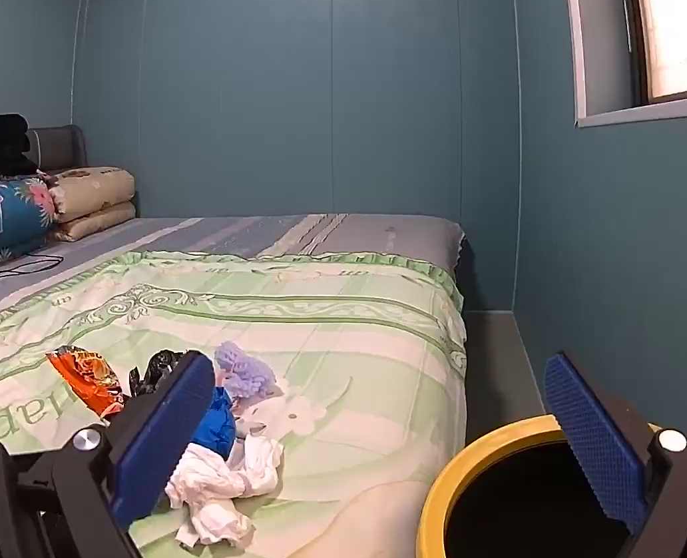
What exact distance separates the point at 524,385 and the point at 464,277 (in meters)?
0.704

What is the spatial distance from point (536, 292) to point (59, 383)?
4.735 feet

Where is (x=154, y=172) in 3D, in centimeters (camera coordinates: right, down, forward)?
(-111.0, -58.7, 213.5)

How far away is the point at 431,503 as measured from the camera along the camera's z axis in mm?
276

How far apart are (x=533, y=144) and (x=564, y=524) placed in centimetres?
140.7

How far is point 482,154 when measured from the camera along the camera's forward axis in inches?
66.16

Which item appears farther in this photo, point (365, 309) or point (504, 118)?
point (504, 118)

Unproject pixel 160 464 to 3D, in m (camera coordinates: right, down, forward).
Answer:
(-0.043, 0.044, 0.082)

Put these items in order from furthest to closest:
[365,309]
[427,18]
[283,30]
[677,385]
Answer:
[283,30] → [427,18] → [365,309] → [677,385]

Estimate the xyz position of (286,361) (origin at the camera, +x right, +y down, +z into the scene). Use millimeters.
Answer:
(-80, 116, 560)

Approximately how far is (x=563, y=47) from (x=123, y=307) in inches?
51.15

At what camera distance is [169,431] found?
88mm

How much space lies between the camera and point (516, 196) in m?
1.696

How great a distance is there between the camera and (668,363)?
1.457 ft

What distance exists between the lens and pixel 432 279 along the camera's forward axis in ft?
2.909

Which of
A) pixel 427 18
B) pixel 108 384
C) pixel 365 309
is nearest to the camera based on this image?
pixel 108 384

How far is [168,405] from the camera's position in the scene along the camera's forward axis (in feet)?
0.295

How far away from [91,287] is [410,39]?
1.607m

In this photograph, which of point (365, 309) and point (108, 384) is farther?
point (365, 309)

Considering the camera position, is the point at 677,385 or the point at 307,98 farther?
the point at 307,98

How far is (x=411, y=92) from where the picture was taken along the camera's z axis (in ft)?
5.500

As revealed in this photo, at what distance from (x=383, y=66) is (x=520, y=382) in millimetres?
1449

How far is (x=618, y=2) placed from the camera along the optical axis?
0.707 metres
